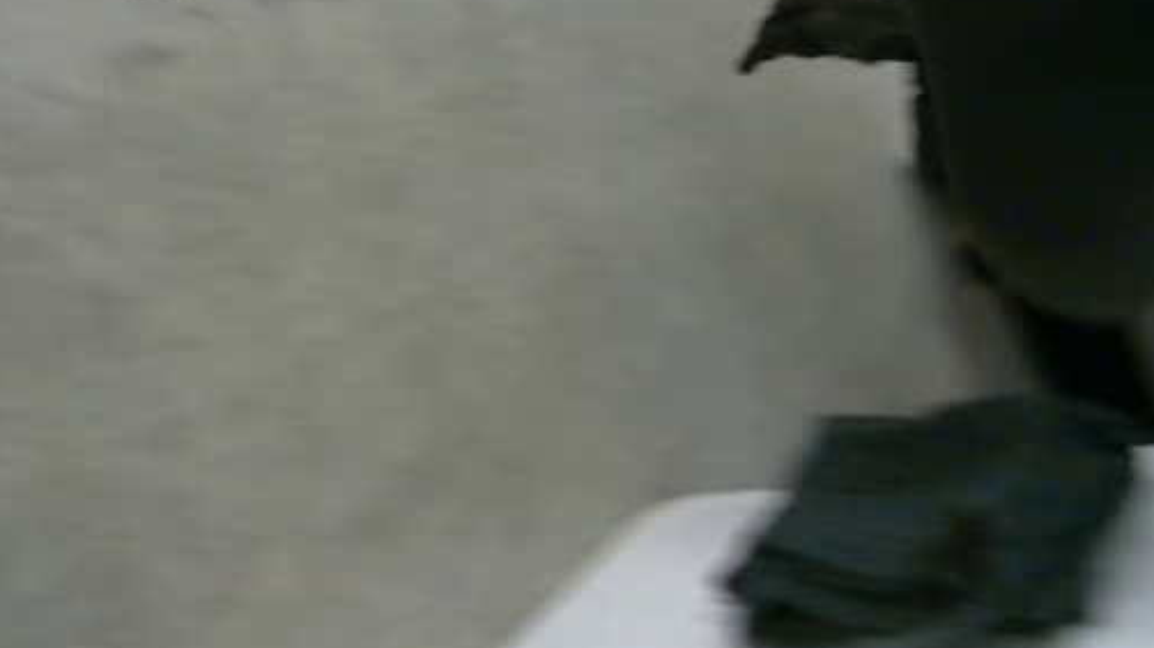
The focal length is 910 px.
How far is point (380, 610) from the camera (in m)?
0.69
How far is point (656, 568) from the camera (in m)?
0.79
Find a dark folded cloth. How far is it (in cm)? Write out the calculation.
Pixel: (934, 536)
Opposite edges: (738, 561), (1121, 511)
Size in the image = √((1121 - 738)² + (561 - 511)²) = 386 px
Actual size ≈ 22.8 cm
Depth = focal length · actual size / size in the image = 910 · 22.8 / 386 = 53.8 cm
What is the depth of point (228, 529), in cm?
63.6
